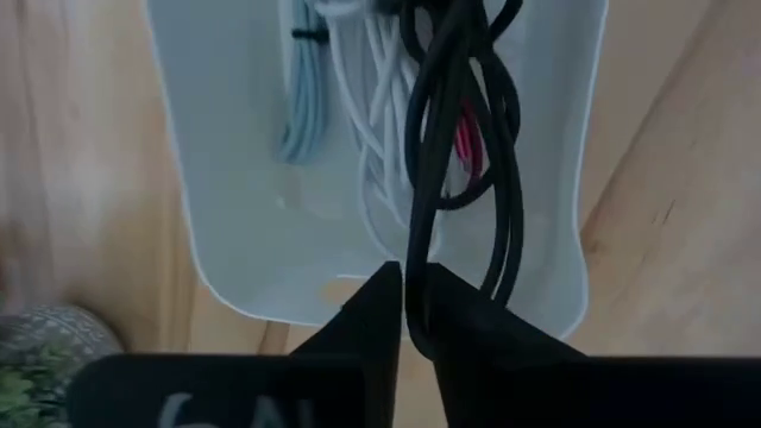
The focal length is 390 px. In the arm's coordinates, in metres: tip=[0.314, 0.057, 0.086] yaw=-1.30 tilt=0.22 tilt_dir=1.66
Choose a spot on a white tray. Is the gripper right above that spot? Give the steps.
White tray: at (226, 178)
Spot straight below the gripper: (443, 205)
Gap right in the image: about -0.083 m
Gap up in the image: about 0.020 m
Image right, in the arm's axes = (cos(yaw), sin(yaw)) = (cos(-1.30), sin(-1.30)) = (0.267, -0.964)
Image up, in the arm's axes = (-sin(yaw), cos(yaw)) = (0.964, 0.267)
Move = gap right * image right + gap up * image up = -0.083 * (0.267, -0.964) + 0.020 * (0.964, 0.267) = (-0.003, 0.085) m
Goal = tip + move = (0.314, 0.057) + (-0.003, 0.085) = (0.311, 0.142) m
Distance to move = sqrt((-0.003)^2 + 0.085^2) = 0.085 m
Lined up (within 0.02 m)? 0.085 >= 0.02, so no
